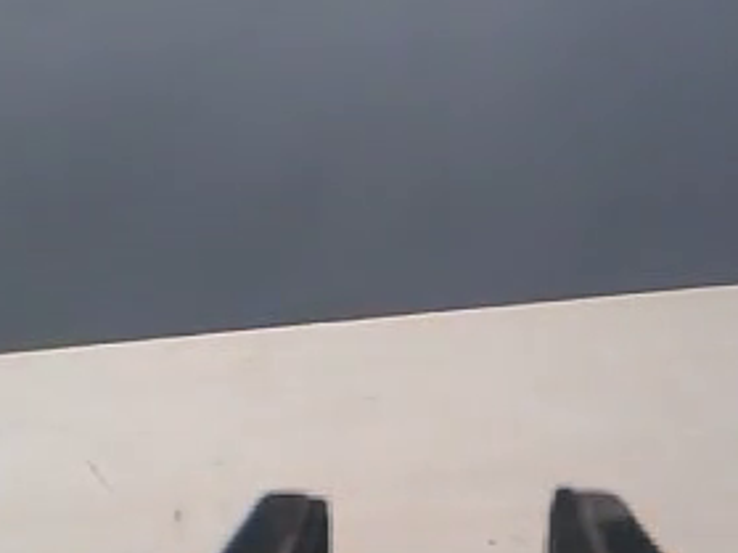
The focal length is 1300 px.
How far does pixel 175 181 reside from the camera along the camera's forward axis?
0.920 metres

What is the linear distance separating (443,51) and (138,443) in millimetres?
404

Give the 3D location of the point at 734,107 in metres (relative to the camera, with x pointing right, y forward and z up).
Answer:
(0.257, 0.904, 0.119)

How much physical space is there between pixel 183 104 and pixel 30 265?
16.4 cm

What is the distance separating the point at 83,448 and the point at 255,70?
1.220 feet

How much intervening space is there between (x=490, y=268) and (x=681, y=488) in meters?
0.442

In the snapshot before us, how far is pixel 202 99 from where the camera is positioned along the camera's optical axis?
2.941ft

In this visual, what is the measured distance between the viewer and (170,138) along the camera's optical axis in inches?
35.72

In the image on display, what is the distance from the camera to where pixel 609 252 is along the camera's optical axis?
0.950 meters

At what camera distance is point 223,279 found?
95.3cm

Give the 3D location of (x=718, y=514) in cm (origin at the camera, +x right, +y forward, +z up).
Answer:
(13.6, 50.4, -9.3)

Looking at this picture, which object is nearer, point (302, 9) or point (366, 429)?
point (366, 429)

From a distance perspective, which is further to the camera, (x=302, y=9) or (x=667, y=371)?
(x=302, y=9)

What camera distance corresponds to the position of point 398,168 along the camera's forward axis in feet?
3.022

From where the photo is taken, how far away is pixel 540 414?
1.923ft

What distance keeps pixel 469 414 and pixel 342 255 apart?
0.371 metres

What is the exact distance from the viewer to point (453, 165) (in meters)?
0.922

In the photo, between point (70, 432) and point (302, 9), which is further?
point (302, 9)

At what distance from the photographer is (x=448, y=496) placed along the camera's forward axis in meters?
0.532

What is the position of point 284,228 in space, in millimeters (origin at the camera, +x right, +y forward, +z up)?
(-60, 938, 34)

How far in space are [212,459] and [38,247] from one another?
16.11 inches
